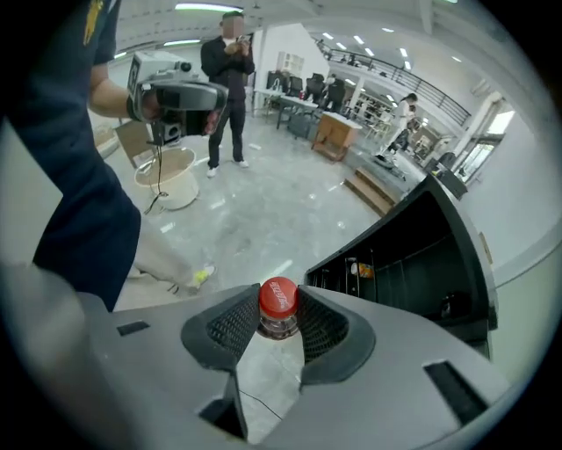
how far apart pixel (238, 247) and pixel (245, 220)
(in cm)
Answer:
28.5 centimeters
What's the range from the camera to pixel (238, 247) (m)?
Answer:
Its depth is about 1.083 meters.
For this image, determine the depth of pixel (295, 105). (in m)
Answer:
The camera is 2.138 meters from pixel (295, 105).
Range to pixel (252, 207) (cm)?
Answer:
134.9 centimeters, roughly.
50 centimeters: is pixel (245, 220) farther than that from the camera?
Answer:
yes
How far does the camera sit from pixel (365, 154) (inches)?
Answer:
Pixel (365, 154) sits about 86.6 inches away.
